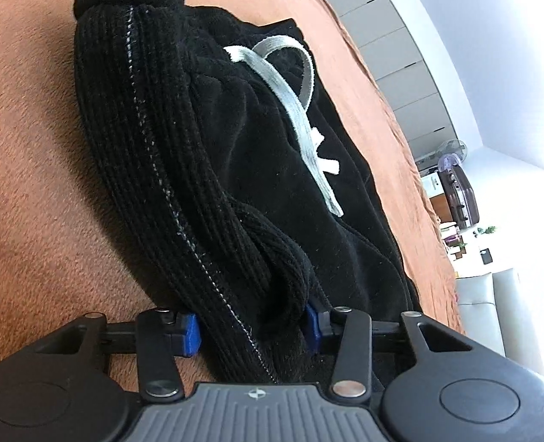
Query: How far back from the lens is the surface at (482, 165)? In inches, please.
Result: It's 108.5 in away.
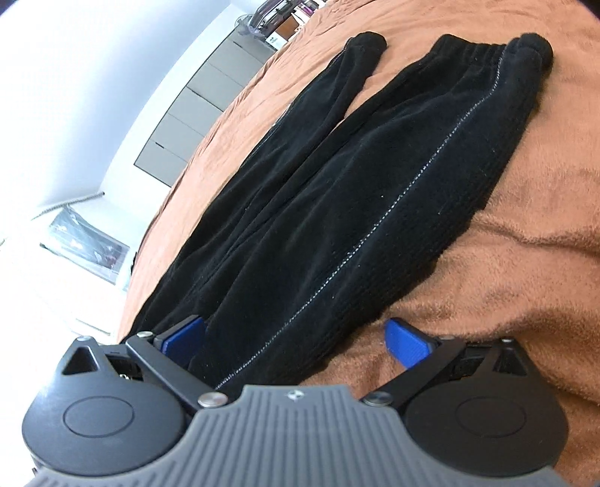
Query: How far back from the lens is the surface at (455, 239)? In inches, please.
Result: It's 4.7 in away.
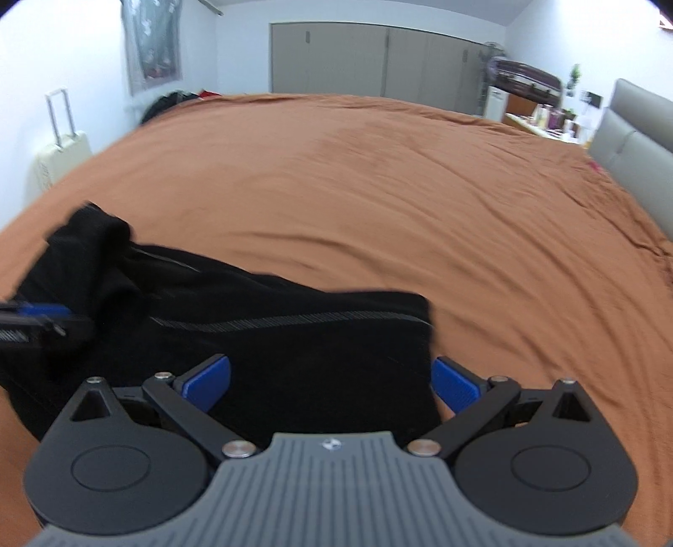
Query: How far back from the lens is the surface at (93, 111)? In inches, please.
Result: It's 53.3 in away.
